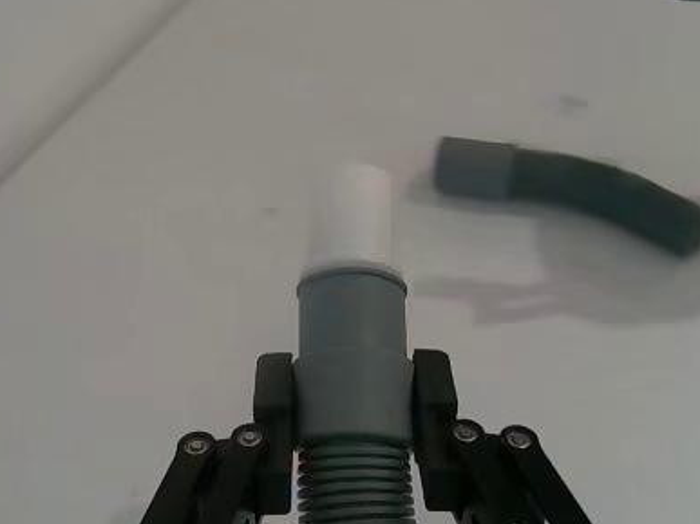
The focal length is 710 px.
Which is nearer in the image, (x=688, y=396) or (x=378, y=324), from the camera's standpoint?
(x=378, y=324)

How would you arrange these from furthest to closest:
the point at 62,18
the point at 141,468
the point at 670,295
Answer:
1. the point at 62,18
2. the point at 670,295
3. the point at 141,468

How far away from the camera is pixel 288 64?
0.43 metres

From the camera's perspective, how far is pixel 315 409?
0.510 feet

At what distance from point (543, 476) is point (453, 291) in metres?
0.18

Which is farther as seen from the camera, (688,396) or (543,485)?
(688,396)

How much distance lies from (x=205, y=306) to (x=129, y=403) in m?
0.06

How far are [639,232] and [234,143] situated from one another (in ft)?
0.69

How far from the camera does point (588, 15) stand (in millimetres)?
447

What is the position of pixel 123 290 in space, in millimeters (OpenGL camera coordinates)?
(-103, -13, -320)

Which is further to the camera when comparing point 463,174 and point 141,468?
point 463,174

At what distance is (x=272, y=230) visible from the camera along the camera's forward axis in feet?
1.13

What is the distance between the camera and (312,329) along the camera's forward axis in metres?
0.17

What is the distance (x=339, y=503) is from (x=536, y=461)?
0.04 m

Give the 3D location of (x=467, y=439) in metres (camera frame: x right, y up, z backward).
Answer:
(0.025, -0.038, -0.149)

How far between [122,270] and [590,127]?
0.828ft

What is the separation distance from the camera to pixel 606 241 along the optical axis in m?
0.34

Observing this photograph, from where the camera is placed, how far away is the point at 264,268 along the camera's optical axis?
330 mm

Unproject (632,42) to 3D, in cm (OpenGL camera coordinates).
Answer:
(16.5, 12.8, -42.7)

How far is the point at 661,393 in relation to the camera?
291 mm

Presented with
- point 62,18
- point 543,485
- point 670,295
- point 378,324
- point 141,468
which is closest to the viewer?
point 543,485

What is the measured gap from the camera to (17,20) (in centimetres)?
35.1

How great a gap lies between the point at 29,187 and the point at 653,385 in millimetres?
310
